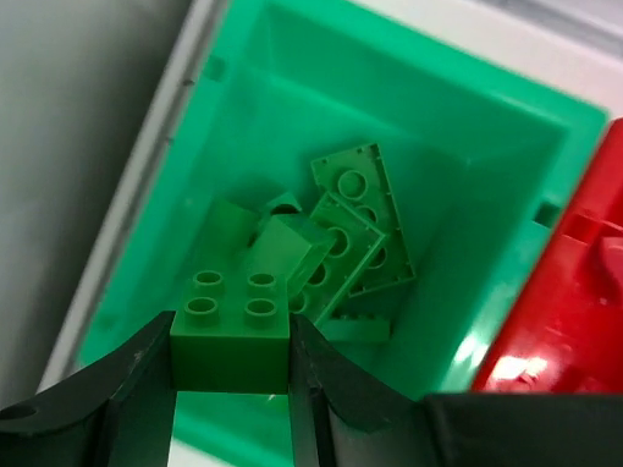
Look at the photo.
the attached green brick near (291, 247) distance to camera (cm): 18.2
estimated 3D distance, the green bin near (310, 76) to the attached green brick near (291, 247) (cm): 7.2
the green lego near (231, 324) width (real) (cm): 3.1
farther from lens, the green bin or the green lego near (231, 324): green bin
